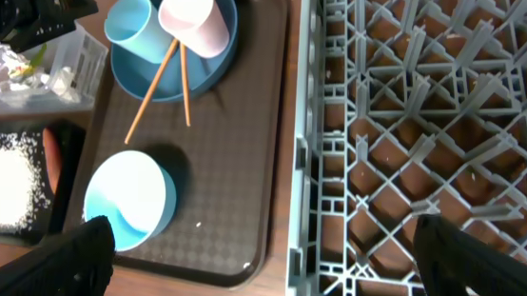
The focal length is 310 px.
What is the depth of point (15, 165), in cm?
51.7
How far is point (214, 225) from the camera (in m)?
0.382
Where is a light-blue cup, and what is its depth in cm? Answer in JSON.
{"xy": [125, 21], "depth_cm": 43.6}
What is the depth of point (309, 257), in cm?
31.5
